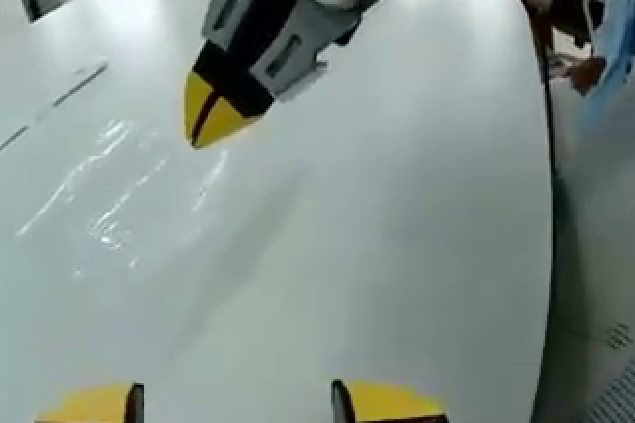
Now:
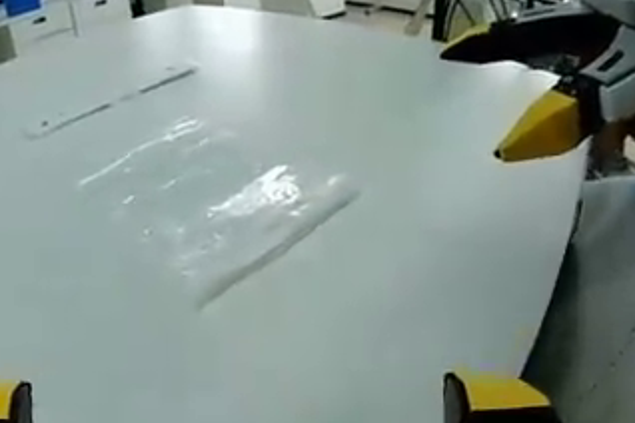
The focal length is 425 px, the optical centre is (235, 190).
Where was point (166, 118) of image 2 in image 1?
[90, 128]
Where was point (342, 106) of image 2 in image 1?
hidden
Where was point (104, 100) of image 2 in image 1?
[21, 121]
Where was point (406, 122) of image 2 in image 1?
[341, 72]
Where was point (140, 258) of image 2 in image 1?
[106, 297]
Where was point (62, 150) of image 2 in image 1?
out of view
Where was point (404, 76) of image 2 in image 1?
hidden
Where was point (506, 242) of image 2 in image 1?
[481, 183]
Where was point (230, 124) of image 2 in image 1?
[158, 117]
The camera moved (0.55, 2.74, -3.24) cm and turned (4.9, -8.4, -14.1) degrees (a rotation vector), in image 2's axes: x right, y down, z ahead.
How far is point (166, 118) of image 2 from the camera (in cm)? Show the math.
Same point in image 1: (90, 128)
Lens distortion: too large to triangulate
Depth ≈ 53.8 cm
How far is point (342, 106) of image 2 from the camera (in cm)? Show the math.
Same point in image 1: hidden, so can't triangulate
Depth ≈ 52.9 cm
